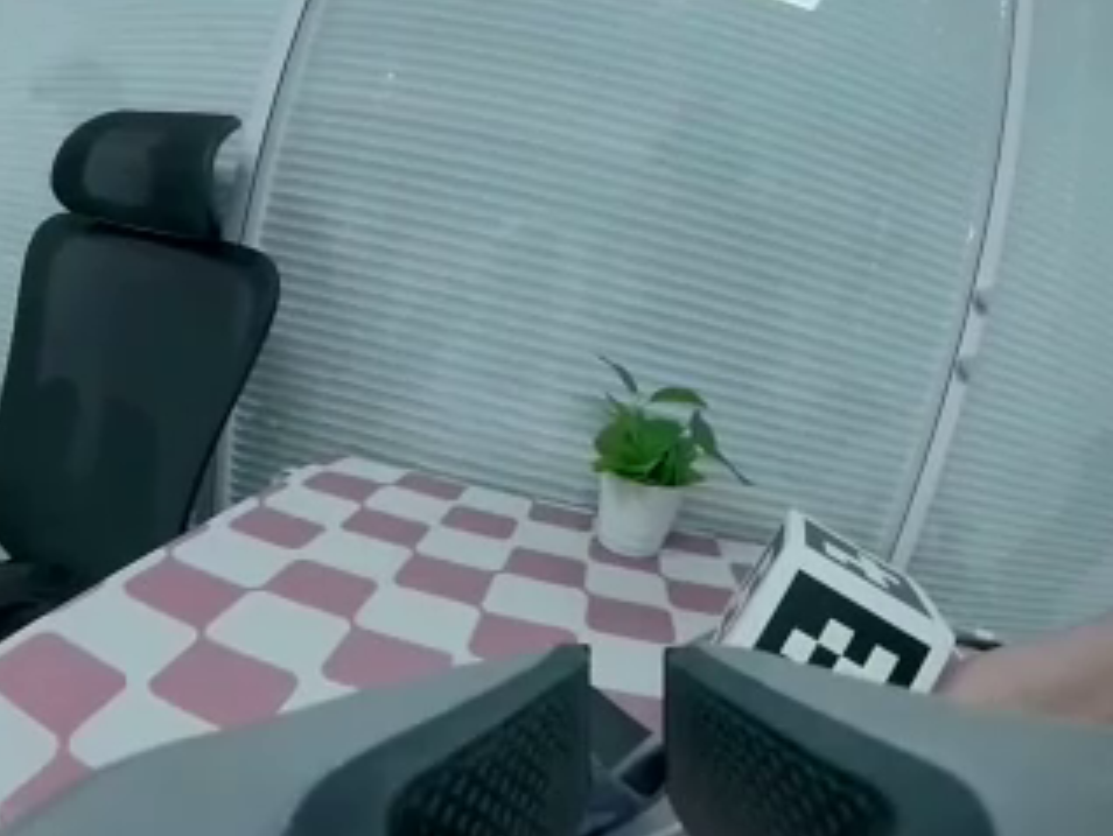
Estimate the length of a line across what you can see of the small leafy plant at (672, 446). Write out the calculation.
Physical size ≈ 12.6 cm
Edge pixels: (669, 487), (678, 386)
Size in pixels = sqrt((678 - 669)^2 + (487 - 386)^2) = 101 px
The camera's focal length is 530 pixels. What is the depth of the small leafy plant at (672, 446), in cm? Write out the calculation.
Depth = focal length * physical size / size in pixels = 530 * 12.6 / 101 = 66.1 cm
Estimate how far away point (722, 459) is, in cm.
75.4
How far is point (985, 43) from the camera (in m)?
0.669
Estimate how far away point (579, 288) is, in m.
0.714
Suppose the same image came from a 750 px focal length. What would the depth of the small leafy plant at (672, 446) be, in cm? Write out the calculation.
Depth = focal length * physical size / size in pixels = 750 * 12.6 / 101 = 93.6 cm
